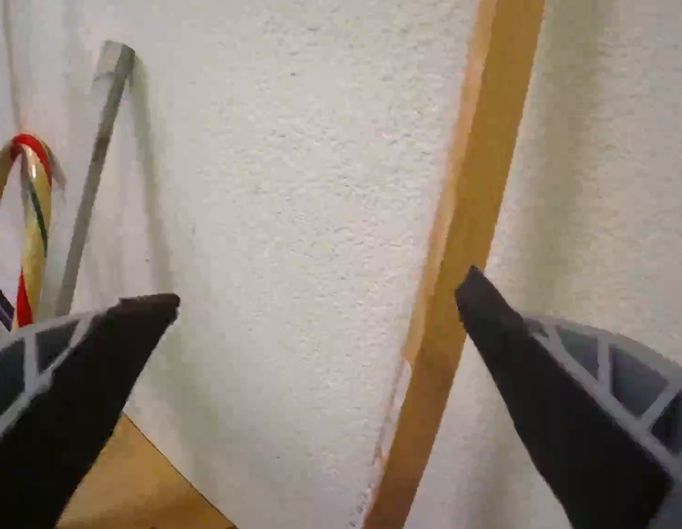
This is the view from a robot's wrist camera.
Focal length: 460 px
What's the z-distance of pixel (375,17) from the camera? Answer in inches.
8.6 in

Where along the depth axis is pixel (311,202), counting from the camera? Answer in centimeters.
28.5 cm

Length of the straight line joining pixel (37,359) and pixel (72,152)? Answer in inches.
17.9 in

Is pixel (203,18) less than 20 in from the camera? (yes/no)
yes

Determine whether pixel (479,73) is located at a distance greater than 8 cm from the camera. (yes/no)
yes

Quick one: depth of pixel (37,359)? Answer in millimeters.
75 mm

